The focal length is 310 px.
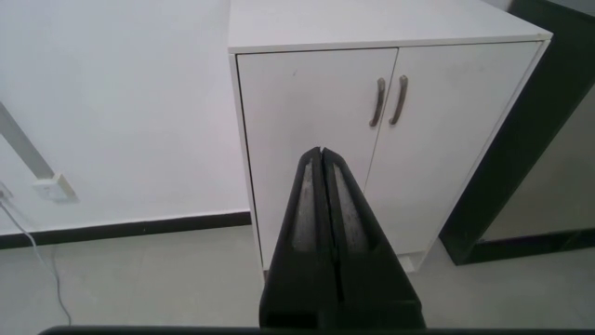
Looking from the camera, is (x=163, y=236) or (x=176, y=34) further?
(x=163, y=236)

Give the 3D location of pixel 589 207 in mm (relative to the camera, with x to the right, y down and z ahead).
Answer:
(993, 121, 1020)

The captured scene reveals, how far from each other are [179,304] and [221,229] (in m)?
0.314

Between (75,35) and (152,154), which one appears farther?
(152,154)

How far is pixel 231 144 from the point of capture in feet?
3.196

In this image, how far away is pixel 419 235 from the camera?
95.0 cm

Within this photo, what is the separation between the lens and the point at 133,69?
30.46 inches

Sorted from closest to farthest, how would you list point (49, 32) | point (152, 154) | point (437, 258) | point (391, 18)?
point (391, 18)
point (49, 32)
point (152, 154)
point (437, 258)

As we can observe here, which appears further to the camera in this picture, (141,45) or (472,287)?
(472,287)

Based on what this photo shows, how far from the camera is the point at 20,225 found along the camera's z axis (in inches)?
43.22

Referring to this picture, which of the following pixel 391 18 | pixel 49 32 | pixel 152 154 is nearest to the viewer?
pixel 391 18

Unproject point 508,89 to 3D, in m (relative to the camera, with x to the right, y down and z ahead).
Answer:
(0.422, -0.162, 0.600)

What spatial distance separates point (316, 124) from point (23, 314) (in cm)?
118.3

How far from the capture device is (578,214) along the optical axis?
104.6 centimetres

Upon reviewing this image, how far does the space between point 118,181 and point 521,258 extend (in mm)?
1528

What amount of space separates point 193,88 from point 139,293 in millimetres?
742

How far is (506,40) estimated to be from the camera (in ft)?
1.721

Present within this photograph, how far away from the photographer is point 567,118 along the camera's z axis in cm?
68.4

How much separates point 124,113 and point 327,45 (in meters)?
0.653

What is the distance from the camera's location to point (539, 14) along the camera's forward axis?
28.43 inches

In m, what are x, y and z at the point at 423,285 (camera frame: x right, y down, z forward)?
(0.464, 0.415, 1.103)

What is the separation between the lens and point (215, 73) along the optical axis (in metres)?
0.807

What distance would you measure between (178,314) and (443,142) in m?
0.965
